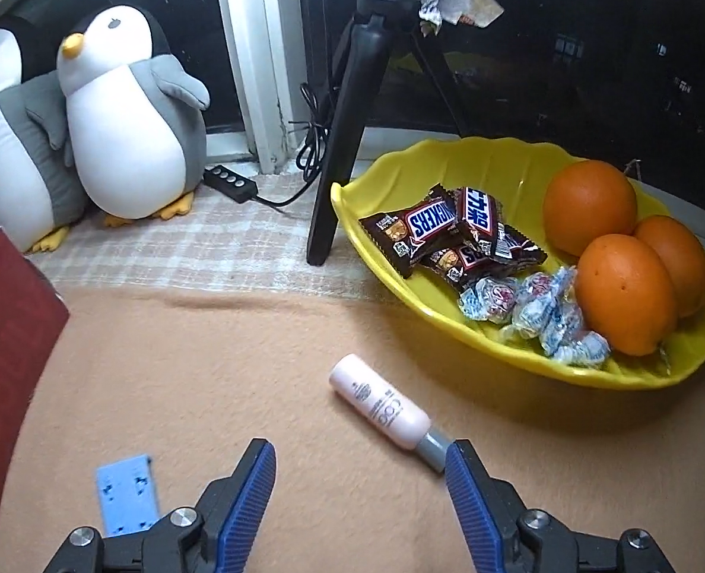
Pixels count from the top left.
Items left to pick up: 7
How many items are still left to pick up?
7 items
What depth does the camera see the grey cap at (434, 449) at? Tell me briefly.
0.150 m.
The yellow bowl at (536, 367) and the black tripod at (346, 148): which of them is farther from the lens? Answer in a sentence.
I think the black tripod.
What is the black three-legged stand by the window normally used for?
Holding a camera or phone steady
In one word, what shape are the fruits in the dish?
Round
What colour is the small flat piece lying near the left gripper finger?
Light blue
